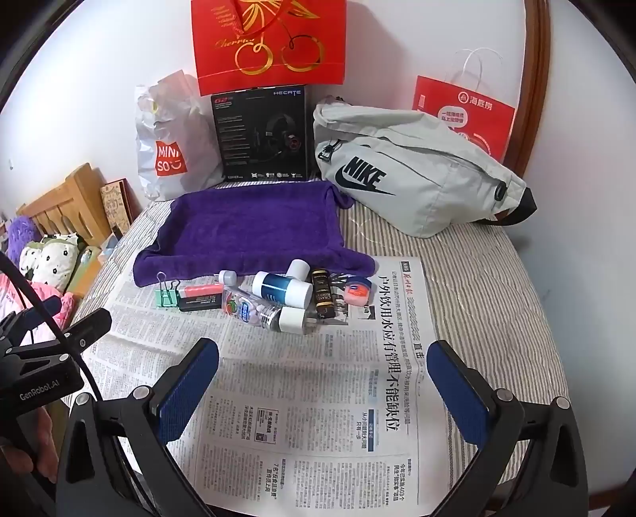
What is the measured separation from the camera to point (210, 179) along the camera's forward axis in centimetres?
53.5

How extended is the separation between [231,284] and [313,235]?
0.527ft

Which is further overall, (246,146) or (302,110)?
(246,146)

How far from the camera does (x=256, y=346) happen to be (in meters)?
0.28

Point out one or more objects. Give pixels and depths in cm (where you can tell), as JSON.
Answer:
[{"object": "clear bottle", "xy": [254, 312]}, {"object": "purple towel", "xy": [247, 227], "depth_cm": 43.4}]

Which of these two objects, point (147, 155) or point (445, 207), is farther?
point (147, 155)

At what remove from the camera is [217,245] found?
15.89 inches

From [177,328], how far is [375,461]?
302 millimetres

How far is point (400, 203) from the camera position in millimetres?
394

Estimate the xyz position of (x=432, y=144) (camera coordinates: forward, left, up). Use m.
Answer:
(0.323, -0.173, 0.201)

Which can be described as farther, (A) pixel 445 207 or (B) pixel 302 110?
(B) pixel 302 110

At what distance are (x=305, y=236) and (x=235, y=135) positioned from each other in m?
0.30

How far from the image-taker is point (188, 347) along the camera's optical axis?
0.28 metres

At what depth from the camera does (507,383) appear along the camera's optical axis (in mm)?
237

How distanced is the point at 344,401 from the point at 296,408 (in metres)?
0.05

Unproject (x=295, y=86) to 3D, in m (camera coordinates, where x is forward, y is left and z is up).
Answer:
(0.382, 0.056, 0.366)

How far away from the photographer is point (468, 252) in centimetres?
40.4

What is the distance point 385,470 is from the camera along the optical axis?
0.609 ft
